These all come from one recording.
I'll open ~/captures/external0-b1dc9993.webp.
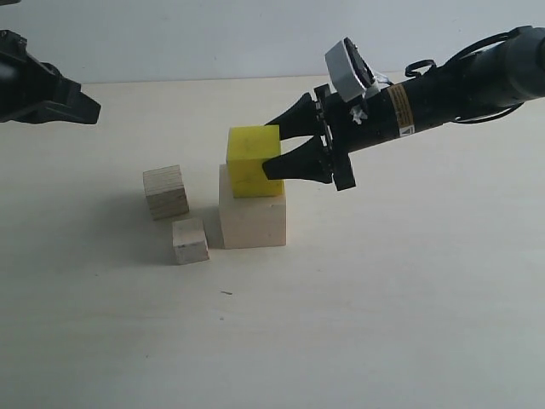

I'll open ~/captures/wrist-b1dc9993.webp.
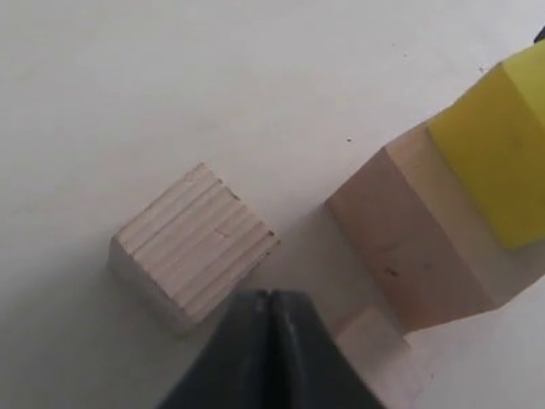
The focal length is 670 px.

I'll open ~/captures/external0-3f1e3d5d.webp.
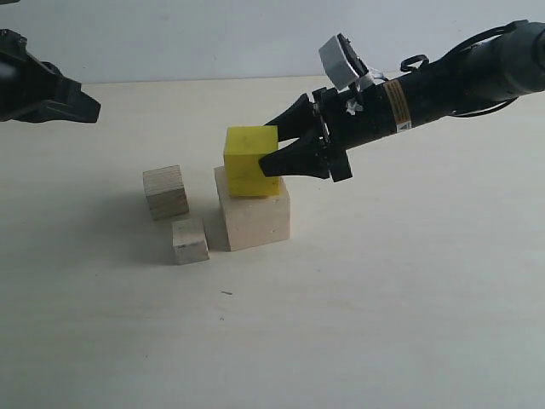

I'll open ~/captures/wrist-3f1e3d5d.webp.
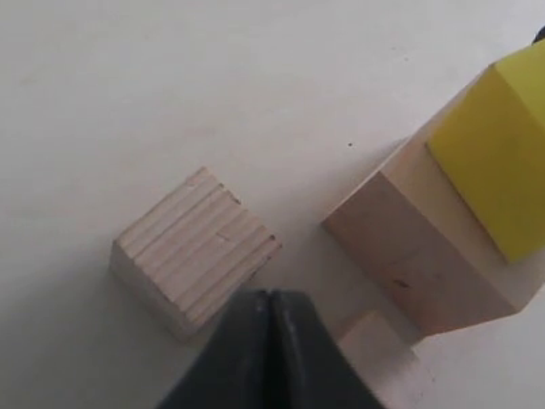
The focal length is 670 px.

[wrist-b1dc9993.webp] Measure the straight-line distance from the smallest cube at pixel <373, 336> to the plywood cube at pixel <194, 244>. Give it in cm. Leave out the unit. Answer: 8.7
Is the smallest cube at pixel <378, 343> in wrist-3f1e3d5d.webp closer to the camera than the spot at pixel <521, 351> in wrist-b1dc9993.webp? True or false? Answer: true
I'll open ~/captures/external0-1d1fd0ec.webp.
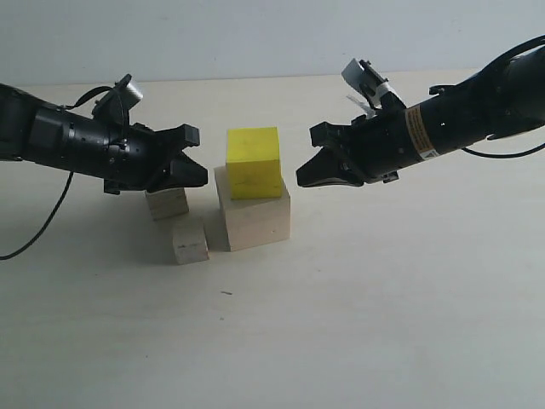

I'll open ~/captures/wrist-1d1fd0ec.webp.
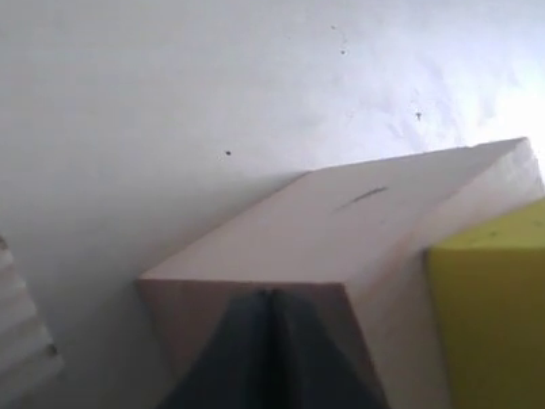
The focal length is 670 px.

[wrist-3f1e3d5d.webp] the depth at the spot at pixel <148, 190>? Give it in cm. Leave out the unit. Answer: 32.4
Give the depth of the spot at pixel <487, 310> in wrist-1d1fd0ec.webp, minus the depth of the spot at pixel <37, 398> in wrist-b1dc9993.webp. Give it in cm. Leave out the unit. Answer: -15.8
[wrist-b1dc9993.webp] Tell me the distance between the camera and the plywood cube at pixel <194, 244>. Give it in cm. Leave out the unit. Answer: 26.9
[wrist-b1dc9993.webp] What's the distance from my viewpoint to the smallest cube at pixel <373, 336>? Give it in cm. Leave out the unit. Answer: 29.0
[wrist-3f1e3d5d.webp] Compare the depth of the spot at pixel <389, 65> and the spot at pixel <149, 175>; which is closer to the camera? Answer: spot at pixel <149, 175>
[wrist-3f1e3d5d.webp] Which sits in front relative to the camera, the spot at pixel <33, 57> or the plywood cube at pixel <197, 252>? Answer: plywood cube at pixel <197, 252>
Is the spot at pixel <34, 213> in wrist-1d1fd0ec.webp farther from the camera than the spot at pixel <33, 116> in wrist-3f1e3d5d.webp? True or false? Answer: false
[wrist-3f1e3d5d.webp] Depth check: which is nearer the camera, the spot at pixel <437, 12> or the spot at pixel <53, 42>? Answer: spot at pixel <53, 42>
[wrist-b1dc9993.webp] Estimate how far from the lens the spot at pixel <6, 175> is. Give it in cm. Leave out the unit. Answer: 30.8
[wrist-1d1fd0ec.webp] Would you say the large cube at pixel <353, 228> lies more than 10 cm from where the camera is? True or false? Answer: true
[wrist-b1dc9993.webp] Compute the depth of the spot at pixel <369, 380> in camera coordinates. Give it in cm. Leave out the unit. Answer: 28.4
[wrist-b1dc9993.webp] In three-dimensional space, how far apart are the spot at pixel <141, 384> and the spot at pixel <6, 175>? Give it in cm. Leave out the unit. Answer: 11.3
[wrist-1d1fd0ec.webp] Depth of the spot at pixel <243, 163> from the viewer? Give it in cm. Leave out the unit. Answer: 21.2
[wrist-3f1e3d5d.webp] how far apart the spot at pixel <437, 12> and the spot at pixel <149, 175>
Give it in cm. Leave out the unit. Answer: 20.7
